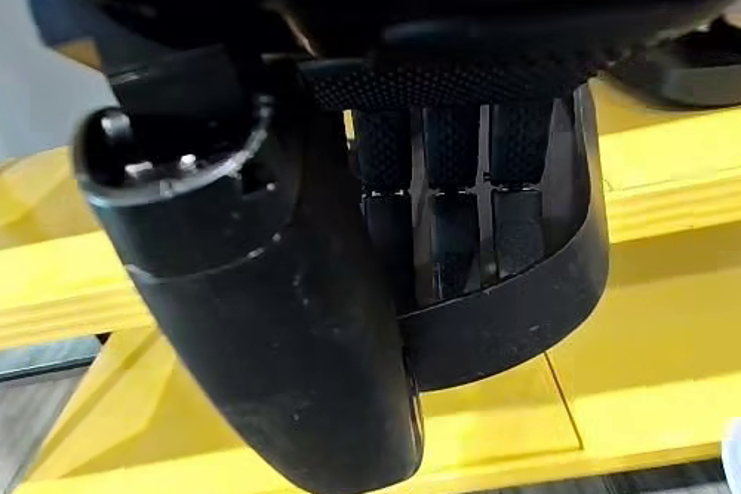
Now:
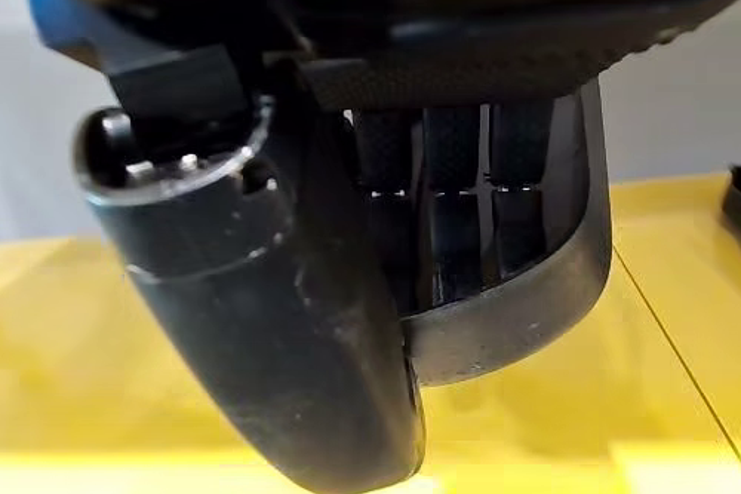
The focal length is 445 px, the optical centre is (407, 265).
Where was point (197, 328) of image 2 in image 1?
on the gripper
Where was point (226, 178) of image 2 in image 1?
on the gripper
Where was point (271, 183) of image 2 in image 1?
on the gripper
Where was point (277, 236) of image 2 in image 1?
on the gripper
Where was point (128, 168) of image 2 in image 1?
on the gripper
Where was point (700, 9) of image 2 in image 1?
on the gripper
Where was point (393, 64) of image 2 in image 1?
on the gripper
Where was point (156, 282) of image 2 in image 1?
on the gripper
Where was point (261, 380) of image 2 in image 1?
on the gripper
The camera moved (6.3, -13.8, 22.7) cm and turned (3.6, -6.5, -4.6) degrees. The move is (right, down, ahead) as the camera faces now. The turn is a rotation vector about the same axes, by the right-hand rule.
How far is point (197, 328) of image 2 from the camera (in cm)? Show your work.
Same point in image 1: it moves with the camera, so can't triangulate
Depth ≈ 6.1 cm
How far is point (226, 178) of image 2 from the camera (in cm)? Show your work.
Same point in image 1: it moves with the camera, so can't triangulate
Depth ≈ 5.2 cm
